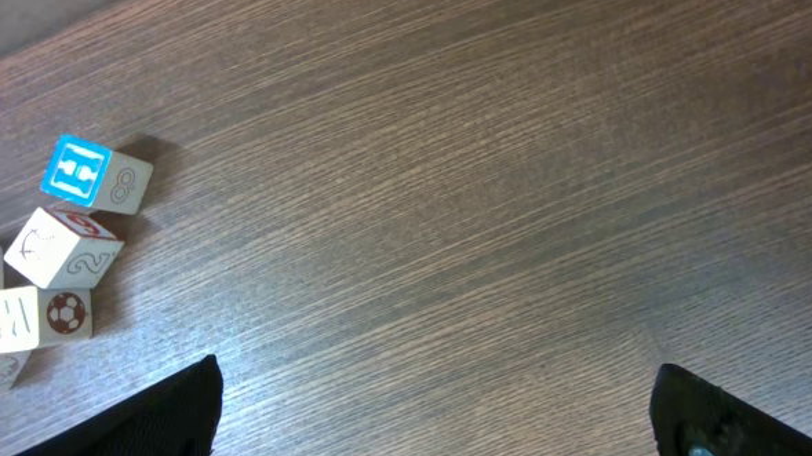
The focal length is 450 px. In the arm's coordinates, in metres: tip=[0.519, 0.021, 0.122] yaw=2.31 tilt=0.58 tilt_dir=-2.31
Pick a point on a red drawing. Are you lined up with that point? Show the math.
Red drawing: pixel (65, 313)
Where the gripper would land: (452, 330)
Offset right in the image ≈ -0.194 m
Offset up in the image ≈ 0.006 m
Image right, in the arm's axes = (cos(yaw), sin(yaw)) = (cos(2.31), sin(2.31)) = (-0.674, 0.739)
Image up, in the arm's axes = (-sin(yaw), cos(yaw)) = (-0.739, -0.674)
Move = offset right × image right + offset up × image up = -0.194 × (-0.674, 0.739) + 0.006 × (-0.739, -0.674) = (0.126, -0.147) m
New position = tip + move = (0.519, 0.021) + (0.126, -0.147) = (0.645, -0.126) m
Distance to move = √(0.126² + (-0.147)²) = 0.194 m
Lined up (within 0.02 m)? 0.194 ≥ 0.02, so no
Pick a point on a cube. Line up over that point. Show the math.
Cube: pixel (97, 177)
Where the gripper would land: (452, 330)
Offset right in the image ≈ -0.173 m
Offset up in the image ≈ 0.072 m
Image right, in the arm's axes = (cos(yaw), sin(yaw)) = (cos(2.31), sin(2.31)) = (-0.674, 0.739)
Image up, in the arm's axes = (-sin(yaw), cos(yaw)) = (-0.739, -0.674)
Move = offset right × image right + offset up × image up = -0.173 × (-0.674, 0.739) + 0.072 × (-0.739, -0.674) = (0.063, -0.176) m
New position = tip + move = (0.519, 0.021) + (0.063, -0.176) = (0.582, -0.155) m
Distance to move = √(0.063² + (-0.176)²) = 0.187 m
Lined up to begin with (within 0.02 m)? 0.187 ≥ 0.02, so no
